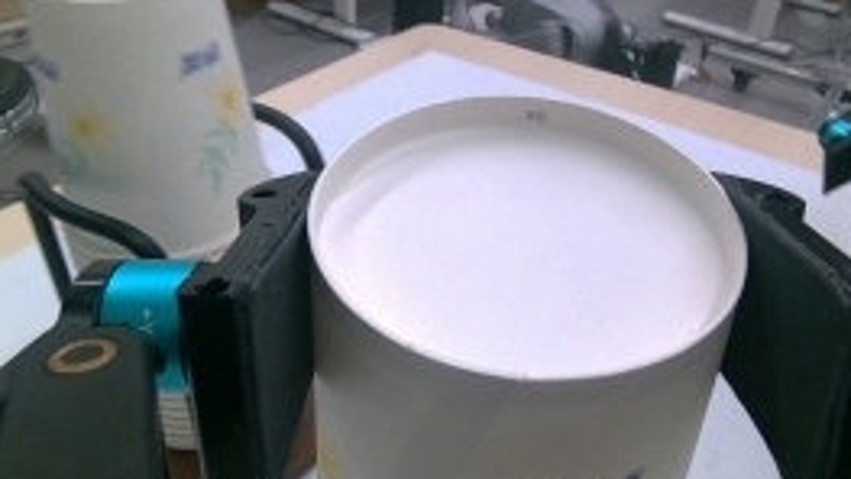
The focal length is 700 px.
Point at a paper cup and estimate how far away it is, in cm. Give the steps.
Location: (529, 241)
Endpoints: (318, 351), (719, 351)
Size in pixels = 719 - 318 = 401 px
True size ~ 4.9 cm
Depth = focal length * true size / size in pixels = 700 * 4.9 / 401 = 8.6 cm
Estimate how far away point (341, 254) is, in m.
0.090
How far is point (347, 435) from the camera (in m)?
0.091
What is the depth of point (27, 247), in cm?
39.0
